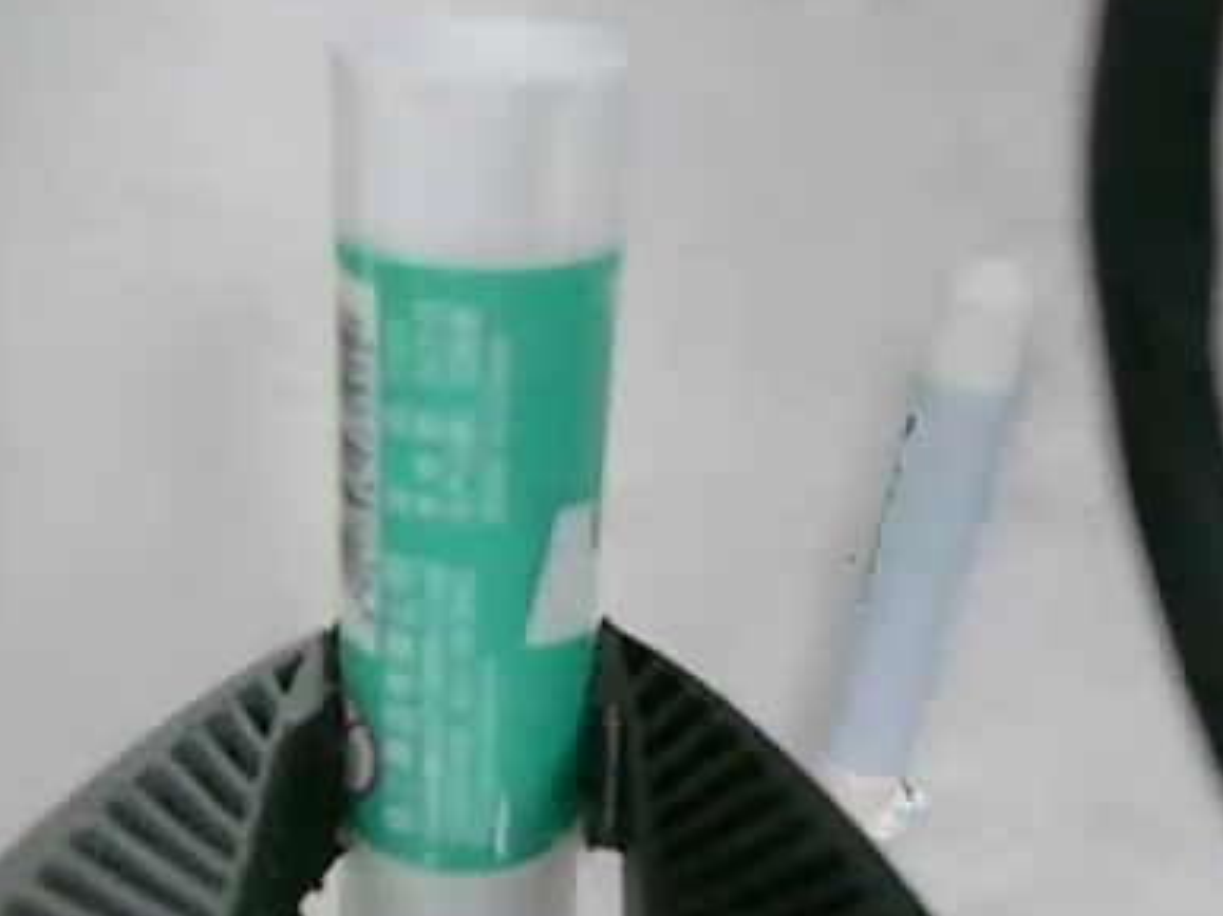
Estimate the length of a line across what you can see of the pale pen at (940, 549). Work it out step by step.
Physical span ≈ 1.3 cm
Opposite edges: (877, 533), (975, 558)
Apparent span = √((975 − 877)² + (558 − 533)²) = 101 px
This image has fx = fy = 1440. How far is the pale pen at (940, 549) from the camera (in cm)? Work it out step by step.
Distance = focal length × physical span / apparent span = 1440 × 1.3 / 101 = 18.5 cm
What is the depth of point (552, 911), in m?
0.126
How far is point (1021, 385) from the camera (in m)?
0.190
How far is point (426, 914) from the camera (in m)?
0.122
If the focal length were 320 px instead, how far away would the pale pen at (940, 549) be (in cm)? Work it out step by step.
Distance = focal length × physical span / apparent span = 320 × 1.3 / 101 = 4.1 cm
